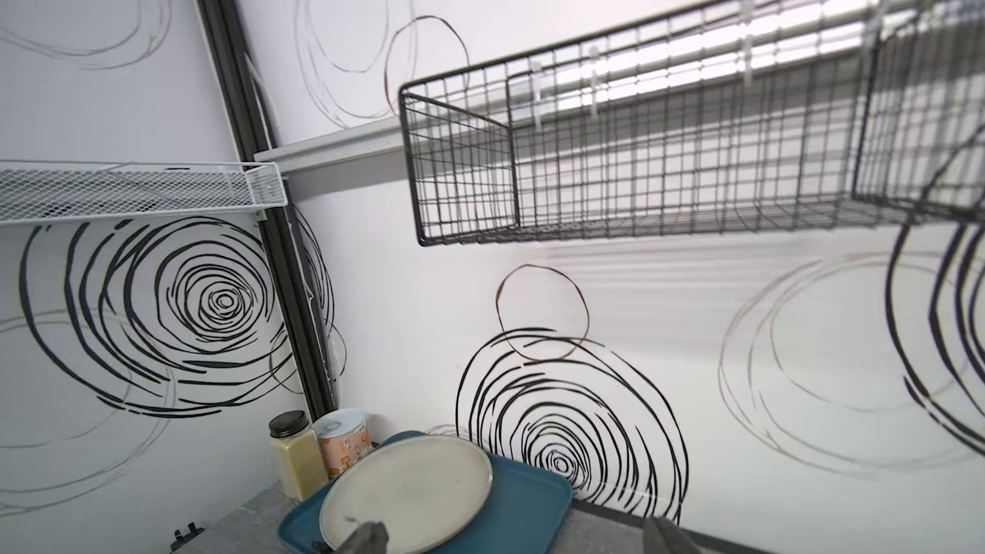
Would the plate at column 404, row 495 be close enough for the gripper fingertips to reach if they can move at most 20 centimeters in a straight line?
A) Yes B) No
Answer:
B) No
Does shifting the blue tray at column 530, row 512 leftward increase its distance from the gripper?
A) No B) Yes
Answer:
A) No
Would a 38 centimeters advance along the gripper axis leave the fingertips short of the level of the blue tray at column 530, row 512?
A) No B) Yes
Answer:
A) No
